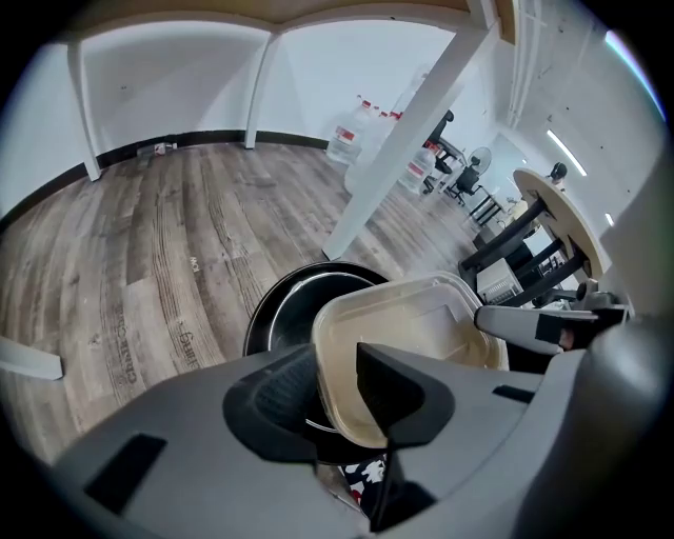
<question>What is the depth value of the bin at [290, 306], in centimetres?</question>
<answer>18.0 centimetres</answer>
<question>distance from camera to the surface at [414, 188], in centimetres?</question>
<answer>168.2 centimetres</answer>
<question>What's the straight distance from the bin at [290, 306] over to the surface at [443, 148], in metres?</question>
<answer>3.072 metres</answer>
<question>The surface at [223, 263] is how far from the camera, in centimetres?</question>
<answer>40.4 centimetres</answer>
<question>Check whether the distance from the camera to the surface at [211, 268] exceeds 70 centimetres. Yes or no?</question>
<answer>No</answer>
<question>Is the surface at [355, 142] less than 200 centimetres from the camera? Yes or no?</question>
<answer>Yes</answer>
